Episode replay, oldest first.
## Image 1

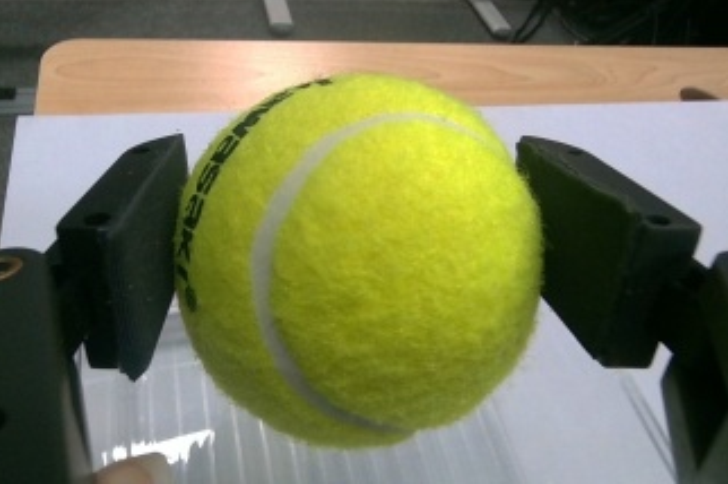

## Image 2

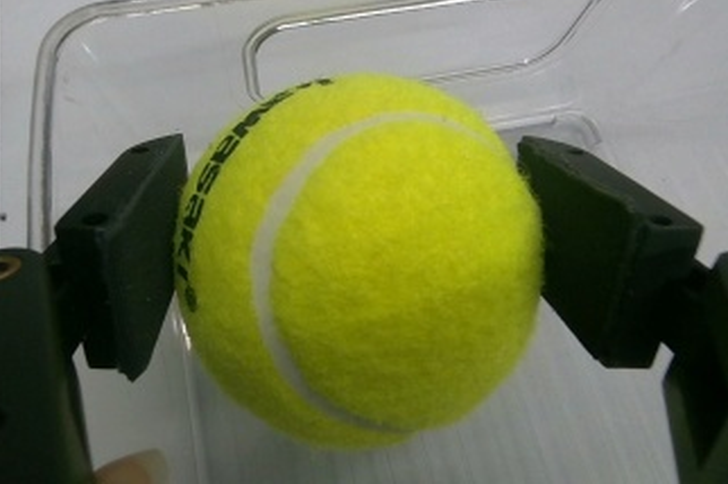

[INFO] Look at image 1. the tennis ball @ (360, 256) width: 0.055 meters.
